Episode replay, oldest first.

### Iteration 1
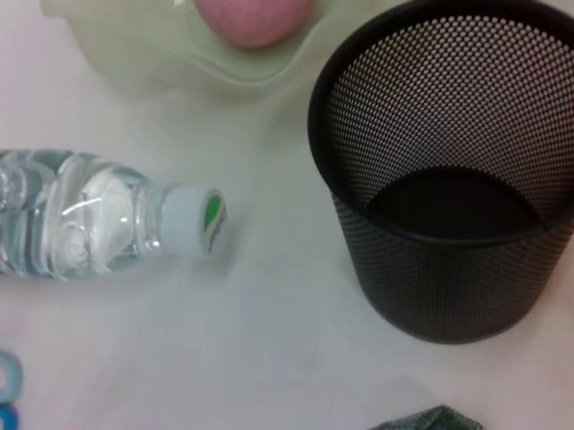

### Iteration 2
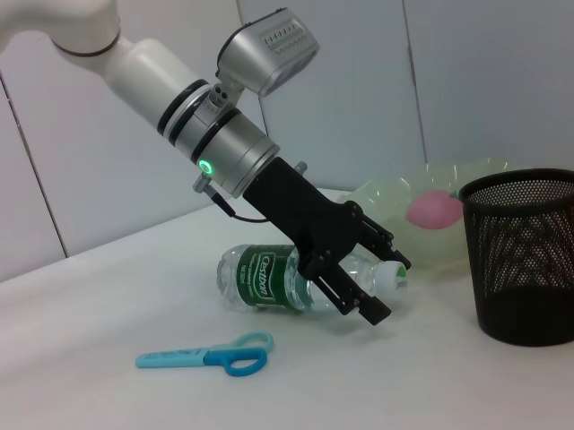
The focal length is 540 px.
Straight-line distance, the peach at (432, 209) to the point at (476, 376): 8.4 inches.
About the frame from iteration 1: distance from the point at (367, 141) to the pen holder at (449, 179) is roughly 2.3 inches
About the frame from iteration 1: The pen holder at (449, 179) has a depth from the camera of 9.8 inches.
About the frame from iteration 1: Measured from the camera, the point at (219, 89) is 12.3 inches away.
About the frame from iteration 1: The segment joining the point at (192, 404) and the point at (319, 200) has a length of 4.3 inches.
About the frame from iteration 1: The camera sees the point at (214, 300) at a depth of 10.0 inches.
